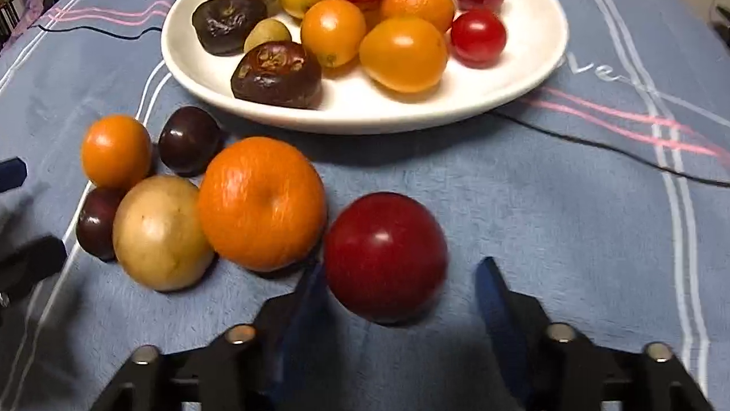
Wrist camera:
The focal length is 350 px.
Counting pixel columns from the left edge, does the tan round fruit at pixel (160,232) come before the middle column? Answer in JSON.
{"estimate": "yes"}
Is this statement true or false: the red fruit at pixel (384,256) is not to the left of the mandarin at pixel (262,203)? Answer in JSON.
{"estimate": "true"}
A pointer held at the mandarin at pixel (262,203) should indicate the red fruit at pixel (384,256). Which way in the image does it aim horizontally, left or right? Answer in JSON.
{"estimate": "right"}
